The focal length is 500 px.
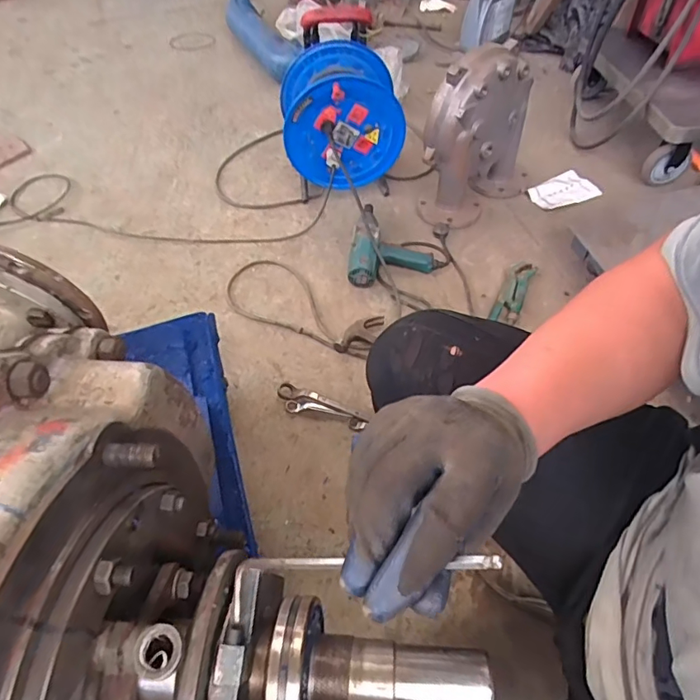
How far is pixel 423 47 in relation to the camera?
6.305 ft

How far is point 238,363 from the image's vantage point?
1087mm

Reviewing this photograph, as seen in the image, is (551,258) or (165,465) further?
(551,258)

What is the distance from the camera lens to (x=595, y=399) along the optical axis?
1.198 ft

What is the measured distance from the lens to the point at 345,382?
1.03m

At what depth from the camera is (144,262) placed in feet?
4.20

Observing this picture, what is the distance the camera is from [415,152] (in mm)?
1502

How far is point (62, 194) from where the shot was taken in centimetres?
144.8

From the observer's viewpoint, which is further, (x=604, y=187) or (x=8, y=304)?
(x=604, y=187)

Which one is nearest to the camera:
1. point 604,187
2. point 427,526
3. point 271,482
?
point 427,526

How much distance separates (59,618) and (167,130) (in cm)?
168.2

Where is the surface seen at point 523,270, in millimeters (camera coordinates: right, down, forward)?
(423, -194, 1213)

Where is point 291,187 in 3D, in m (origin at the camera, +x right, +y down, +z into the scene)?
(-0.166, -0.464, 1.427)

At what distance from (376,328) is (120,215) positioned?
82.0 cm

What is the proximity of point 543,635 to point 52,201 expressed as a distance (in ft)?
5.22

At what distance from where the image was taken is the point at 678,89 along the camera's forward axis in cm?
136.1

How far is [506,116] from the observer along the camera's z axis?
123.9cm

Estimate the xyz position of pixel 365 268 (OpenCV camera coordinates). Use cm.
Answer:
(3.5, -18.7, 114.8)

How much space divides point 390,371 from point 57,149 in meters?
1.59

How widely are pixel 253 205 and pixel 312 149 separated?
0.25m

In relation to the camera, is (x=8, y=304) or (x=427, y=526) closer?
(x=427, y=526)

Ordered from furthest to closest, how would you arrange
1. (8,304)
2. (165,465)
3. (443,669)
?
(8,304)
(165,465)
(443,669)

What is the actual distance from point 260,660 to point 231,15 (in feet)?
7.33
